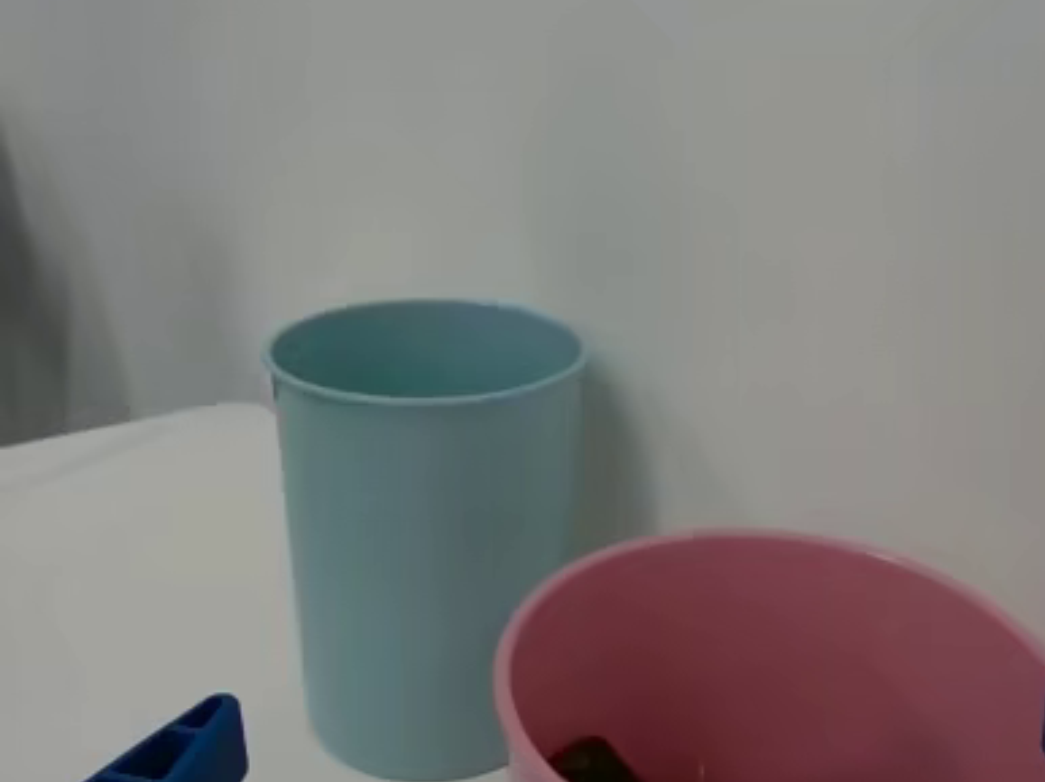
- Please, the length of the light blue bin @ [420, 480]?
(A) 50.2 centimeters
(B) 26.2 centimeters
- B
- What's the distance from my viewpoint to the light blue bin @ [420, 480]?
(A) 49.5 centimeters
(B) 33.7 centimeters
- A
- Does a 8.2 centimeters opening suffice to grasp the light blue bin @ [420, 480] across its width?
(A) Yes
(B) No
- B
